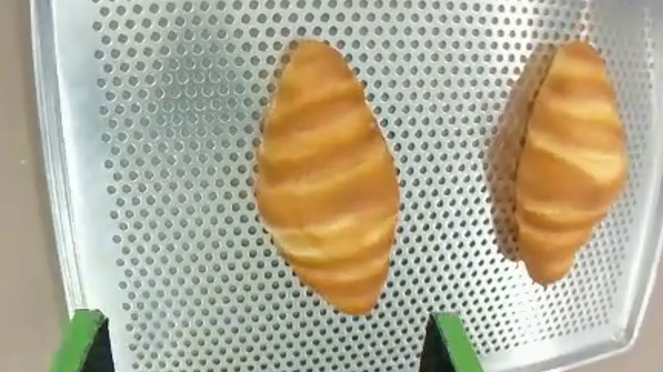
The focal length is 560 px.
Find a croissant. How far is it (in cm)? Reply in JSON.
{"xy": [325, 182], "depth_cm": 25.1}
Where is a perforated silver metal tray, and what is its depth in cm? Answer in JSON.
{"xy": [171, 0], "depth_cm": 26.1}
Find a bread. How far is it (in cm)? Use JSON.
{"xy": [571, 169], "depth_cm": 27.0}
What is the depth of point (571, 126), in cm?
26.9
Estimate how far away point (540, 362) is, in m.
0.36
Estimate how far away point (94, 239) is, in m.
0.29
